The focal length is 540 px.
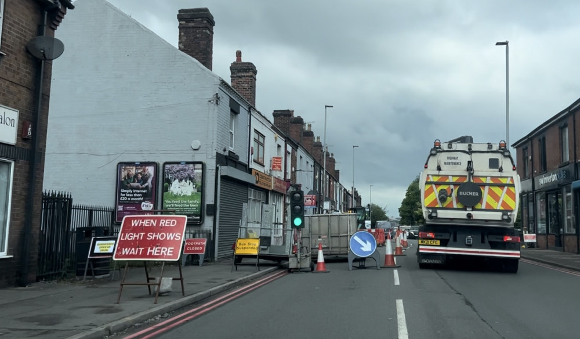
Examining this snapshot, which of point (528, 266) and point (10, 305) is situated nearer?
point (10, 305)

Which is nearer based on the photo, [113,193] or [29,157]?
[29,157]

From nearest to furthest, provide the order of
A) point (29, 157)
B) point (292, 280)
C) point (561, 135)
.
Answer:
1. point (29, 157)
2. point (292, 280)
3. point (561, 135)

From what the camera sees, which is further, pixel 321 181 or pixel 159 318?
pixel 321 181

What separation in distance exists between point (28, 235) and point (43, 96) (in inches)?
123

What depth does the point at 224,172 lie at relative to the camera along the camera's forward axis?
19.8 m

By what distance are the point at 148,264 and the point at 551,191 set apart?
24.4 m

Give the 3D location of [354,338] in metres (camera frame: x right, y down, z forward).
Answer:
(0.84, 2.22, 7.14)

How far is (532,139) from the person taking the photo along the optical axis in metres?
33.5

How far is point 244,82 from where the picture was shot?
1016 inches

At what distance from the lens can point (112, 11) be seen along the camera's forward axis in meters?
20.2

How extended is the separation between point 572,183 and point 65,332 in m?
24.2

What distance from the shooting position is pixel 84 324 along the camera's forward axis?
772 centimetres

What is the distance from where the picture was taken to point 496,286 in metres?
12.6

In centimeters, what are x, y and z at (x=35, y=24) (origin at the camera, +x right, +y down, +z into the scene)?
(-570, -325, 1213)

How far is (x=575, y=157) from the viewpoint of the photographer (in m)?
25.8

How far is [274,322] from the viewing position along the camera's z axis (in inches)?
326

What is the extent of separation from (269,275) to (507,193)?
7.13 meters

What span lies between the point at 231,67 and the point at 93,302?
717 inches

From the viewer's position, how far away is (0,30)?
11.1m

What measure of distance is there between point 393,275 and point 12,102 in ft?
33.4

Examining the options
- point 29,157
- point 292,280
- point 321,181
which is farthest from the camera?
point 321,181

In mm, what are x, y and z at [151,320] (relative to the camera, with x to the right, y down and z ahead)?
(-2191, 2383, 8555)
